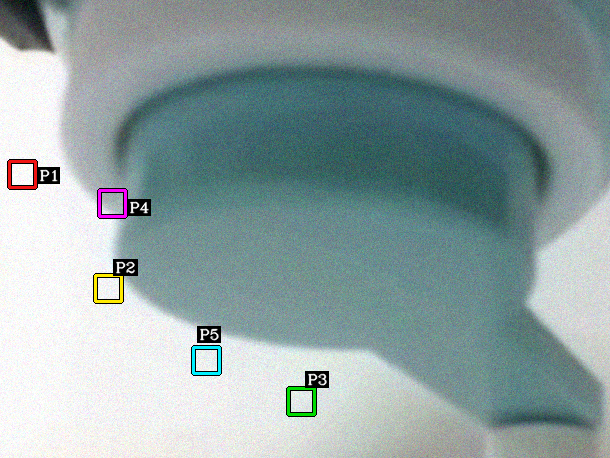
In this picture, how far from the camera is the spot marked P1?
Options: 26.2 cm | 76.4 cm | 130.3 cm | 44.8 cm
26.2 cm
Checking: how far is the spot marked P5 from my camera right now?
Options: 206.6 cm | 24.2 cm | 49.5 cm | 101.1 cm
24.2 cm
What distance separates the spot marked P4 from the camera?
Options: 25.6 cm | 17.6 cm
25.6 cm
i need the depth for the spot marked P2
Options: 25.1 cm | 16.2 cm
25.1 cm
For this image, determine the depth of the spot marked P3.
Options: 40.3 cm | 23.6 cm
23.6 cm
